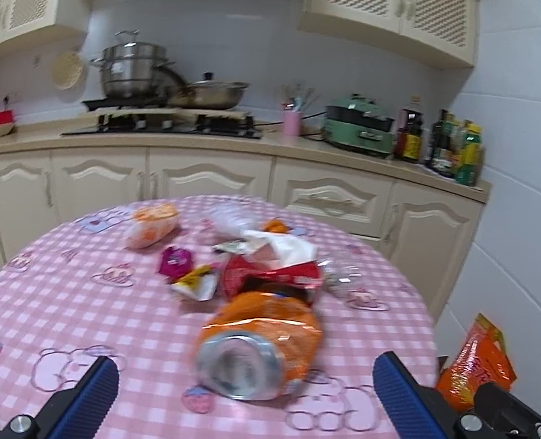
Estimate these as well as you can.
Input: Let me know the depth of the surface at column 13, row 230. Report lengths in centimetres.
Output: 102.2 centimetres, roughly.
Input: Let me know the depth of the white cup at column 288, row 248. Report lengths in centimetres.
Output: 32.9 centimetres, roughly.
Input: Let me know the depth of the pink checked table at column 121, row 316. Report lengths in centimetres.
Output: 26.8 centimetres, roughly.
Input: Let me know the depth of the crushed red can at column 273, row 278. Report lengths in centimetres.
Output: 25.6 centimetres, roughly.
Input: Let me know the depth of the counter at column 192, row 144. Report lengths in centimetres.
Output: 94.0 centimetres, roughly.
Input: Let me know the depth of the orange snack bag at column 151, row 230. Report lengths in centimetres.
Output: 38.8 centimetres, roughly.
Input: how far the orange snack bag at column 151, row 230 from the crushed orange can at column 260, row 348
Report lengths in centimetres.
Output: ~25.1 centimetres
